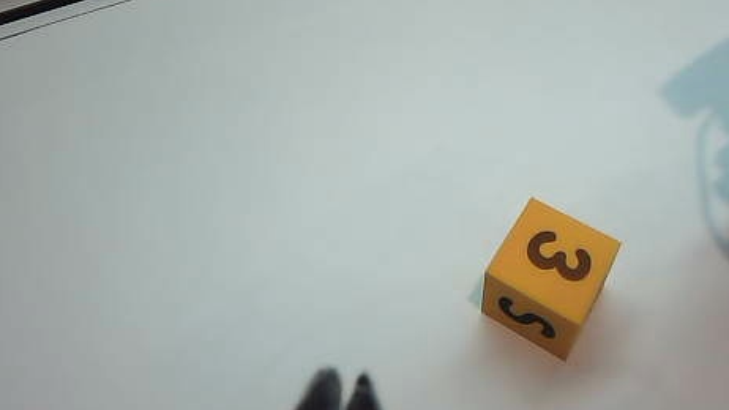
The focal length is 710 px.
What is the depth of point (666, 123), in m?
0.467
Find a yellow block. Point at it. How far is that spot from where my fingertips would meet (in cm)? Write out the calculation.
Where the fingertips would meet: pixel (345, 402), depth ≈ 9.5 cm
Yellow block: pixel (548, 272), depth ≈ 35.2 cm
Forward = object depth − fingertip depth = 35.2 − 9.5 = 25.7 cm
Right of the fingertips ≈ 7.4 cm
Down from the fingertips ≈ 3.9 cm
Straight-line distance = √(forward² + right² + down²) = √(25.7² + 7.4² + 3.9²) = 27.0 cm
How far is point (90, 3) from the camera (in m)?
0.551
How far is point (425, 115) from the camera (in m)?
0.477
